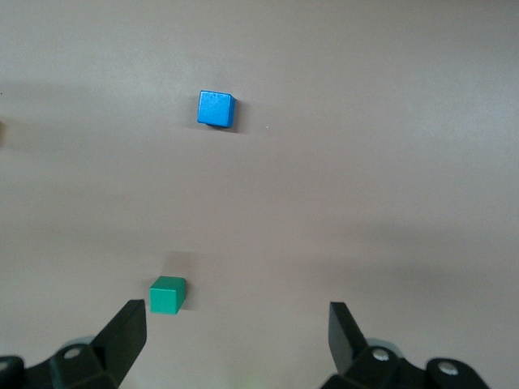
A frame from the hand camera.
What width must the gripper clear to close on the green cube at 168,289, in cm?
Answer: My estimate is 6.1 cm.
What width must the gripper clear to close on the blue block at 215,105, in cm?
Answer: My estimate is 5.4 cm.
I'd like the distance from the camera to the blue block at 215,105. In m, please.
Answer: That's 0.487 m.
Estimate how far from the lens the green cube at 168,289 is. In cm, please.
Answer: It's 55.3 cm away.
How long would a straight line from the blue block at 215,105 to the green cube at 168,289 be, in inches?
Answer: It's about 12.9 in.
